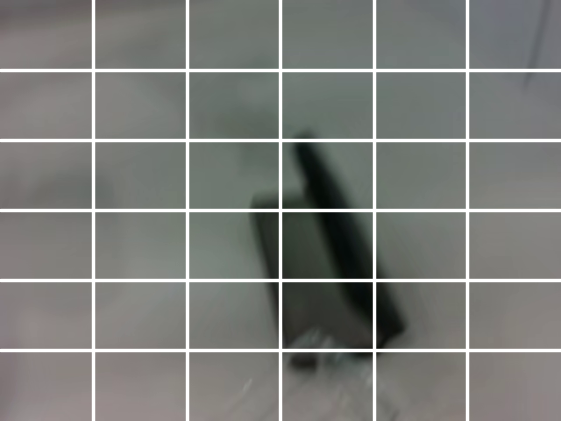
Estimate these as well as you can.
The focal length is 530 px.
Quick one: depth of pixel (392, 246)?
44.2 cm
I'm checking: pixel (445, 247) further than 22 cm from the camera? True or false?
True
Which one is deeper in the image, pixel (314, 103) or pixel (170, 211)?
Pixel (314, 103)
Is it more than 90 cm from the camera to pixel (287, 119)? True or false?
False
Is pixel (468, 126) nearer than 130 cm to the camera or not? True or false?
True
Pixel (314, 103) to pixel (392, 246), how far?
20.7 cm
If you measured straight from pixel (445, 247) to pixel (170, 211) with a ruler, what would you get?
23.8 cm
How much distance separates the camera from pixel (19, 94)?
60.3 cm
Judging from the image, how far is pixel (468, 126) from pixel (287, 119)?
18.5 cm
